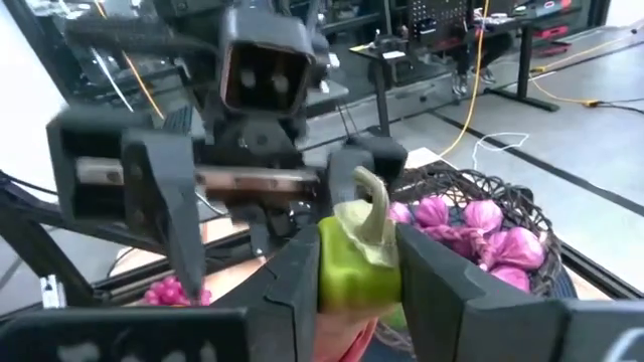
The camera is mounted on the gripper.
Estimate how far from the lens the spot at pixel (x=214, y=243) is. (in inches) About 25.1 in.
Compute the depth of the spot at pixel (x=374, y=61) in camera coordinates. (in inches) About 92.1 in.
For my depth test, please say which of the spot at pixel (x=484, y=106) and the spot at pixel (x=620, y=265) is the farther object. The spot at pixel (x=484, y=106).
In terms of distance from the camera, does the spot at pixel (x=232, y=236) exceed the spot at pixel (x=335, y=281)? Yes.
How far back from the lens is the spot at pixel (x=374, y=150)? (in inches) About 7.7 in.
